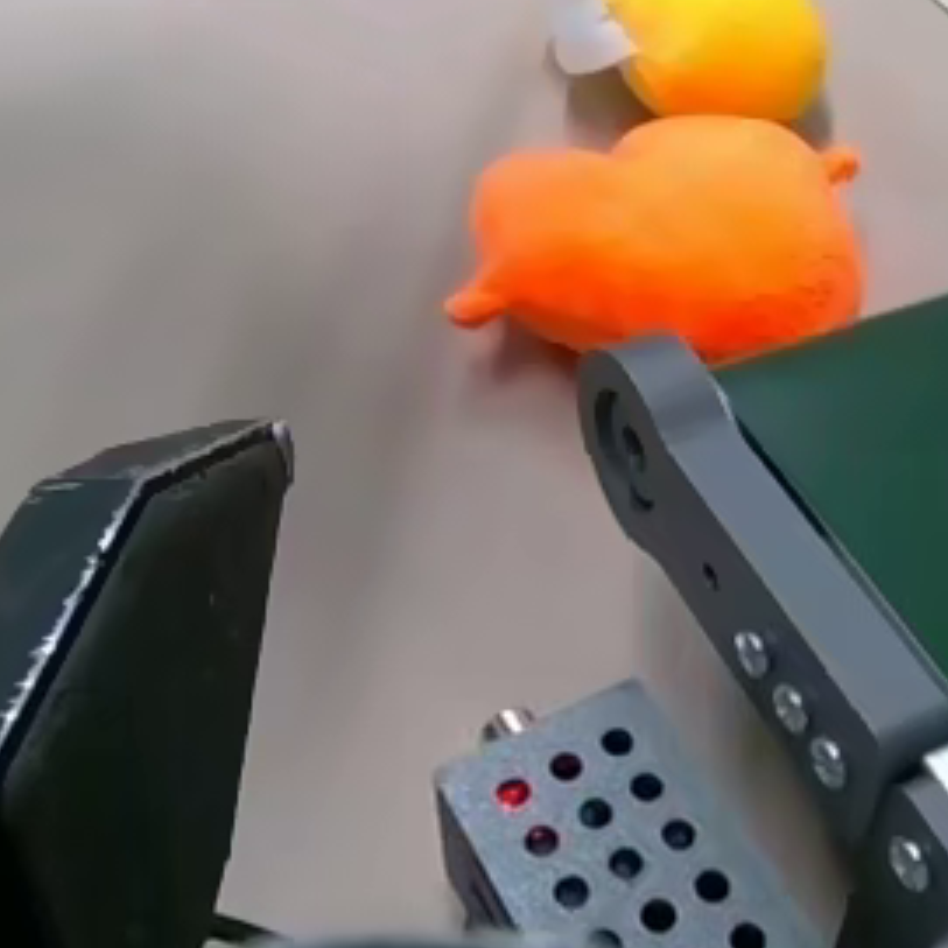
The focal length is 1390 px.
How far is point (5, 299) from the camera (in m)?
0.342
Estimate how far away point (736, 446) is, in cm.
22.7
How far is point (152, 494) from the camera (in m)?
0.078
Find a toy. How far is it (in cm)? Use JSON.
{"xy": [704, 232], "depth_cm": 31.0}
